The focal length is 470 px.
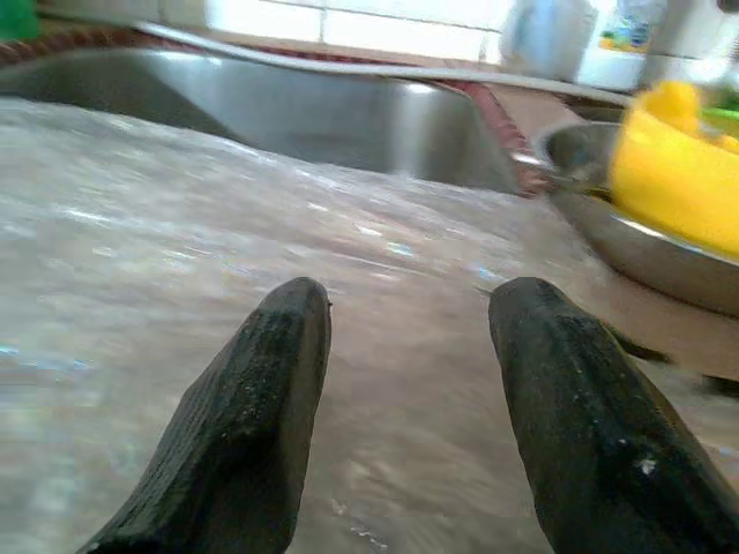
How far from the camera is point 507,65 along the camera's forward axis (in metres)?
0.455

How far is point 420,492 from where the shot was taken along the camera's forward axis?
0.278 feet

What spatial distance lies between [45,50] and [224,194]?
372mm

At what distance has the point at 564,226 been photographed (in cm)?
18.5

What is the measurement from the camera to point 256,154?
0.189 m

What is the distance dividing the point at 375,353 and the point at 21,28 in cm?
46.4

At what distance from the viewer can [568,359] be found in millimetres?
70

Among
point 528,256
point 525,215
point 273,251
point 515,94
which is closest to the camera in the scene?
point 273,251

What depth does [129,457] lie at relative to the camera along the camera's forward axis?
0.085 m

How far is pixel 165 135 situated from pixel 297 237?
3.52 inches

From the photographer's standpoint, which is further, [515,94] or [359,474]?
[515,94]

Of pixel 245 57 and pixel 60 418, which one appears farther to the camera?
pixel 245 57

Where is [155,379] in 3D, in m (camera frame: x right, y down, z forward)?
(-0.045, 0.023, 0.098)

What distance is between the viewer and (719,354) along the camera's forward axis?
145 millimetres

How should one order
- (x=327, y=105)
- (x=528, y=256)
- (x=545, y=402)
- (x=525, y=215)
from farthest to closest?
1. (x=327, y=105)
2. (x=525, y=215)
3. (x=528, y=256)
4. (x=545, y=402)

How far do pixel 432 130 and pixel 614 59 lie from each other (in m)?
0.194

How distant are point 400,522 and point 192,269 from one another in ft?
0.274

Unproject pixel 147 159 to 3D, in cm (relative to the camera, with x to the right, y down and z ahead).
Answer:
(-8.2, -4.1, 17.3)

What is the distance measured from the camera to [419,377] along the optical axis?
0.341ft

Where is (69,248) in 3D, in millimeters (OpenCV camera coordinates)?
(-82, -6, 128)

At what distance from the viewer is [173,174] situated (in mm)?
167

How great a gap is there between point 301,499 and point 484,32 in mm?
562

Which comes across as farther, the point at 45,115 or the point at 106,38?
the point at 106,38
